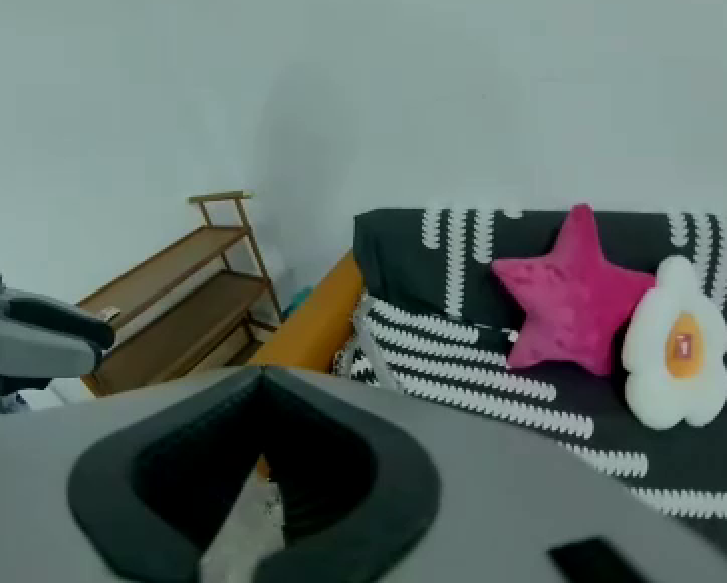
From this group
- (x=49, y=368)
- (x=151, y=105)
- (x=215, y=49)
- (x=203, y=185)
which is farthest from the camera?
(x=203, y=185)

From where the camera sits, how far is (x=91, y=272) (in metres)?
0.755

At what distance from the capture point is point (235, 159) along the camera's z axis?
98.2 centimetres

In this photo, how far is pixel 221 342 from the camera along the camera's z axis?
51.08 inches

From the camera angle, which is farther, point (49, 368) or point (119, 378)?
point (119, 378)

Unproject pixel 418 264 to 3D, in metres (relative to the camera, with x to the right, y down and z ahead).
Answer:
(0.153, -0.072, 0.868)

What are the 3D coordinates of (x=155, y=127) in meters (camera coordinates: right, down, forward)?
(-0.741, -0.588, 0.822)

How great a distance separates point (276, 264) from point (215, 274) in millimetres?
271

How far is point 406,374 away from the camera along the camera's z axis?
2.558 ft

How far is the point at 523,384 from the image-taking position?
0.698 m

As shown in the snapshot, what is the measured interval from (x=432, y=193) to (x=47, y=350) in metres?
0.842

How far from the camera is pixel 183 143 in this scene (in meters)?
0.938

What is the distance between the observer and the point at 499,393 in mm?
696

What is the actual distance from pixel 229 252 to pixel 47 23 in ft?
3.757

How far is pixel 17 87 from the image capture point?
0.374 metres

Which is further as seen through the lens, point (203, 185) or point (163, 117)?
point (203, 185)

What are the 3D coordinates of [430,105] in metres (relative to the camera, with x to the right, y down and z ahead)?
(0.185, -0.432, 0.664)

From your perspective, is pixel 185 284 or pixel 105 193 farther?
pixel 185 284

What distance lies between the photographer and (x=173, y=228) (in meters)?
0.996

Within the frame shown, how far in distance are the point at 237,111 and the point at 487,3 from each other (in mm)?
804

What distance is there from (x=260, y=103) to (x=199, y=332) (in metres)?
0.792

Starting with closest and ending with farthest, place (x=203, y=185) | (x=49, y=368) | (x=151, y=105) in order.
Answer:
(x=49, y=368)
(x=151, y=105)
(x=203, y=185)

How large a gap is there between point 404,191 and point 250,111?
57.0 centimetres
